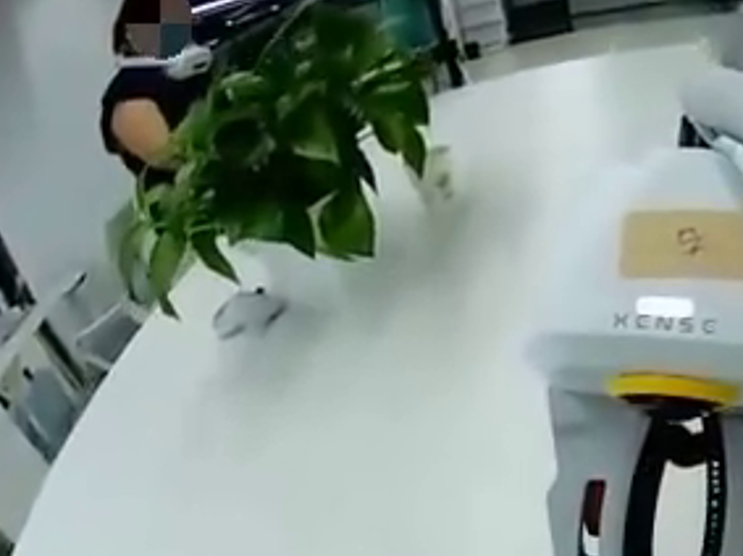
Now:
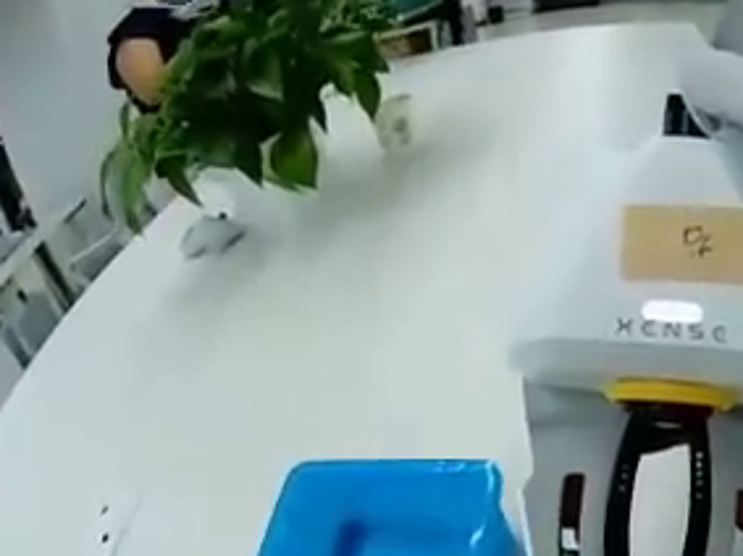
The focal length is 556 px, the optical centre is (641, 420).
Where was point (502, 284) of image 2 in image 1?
hidden
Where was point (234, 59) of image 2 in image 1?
[265, 118]
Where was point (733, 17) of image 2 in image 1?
out of view
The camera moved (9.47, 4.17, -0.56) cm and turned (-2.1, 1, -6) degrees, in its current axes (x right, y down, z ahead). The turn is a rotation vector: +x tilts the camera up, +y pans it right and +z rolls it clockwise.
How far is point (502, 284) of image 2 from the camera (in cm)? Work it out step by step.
In image 1: hidden, so can't triangulate
Depth: about 43.1 cm
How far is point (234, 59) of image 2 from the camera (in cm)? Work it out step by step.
In image 1: (265, 118)
Lens distortion: too large to triangulate
Depth: about 35.8 cm
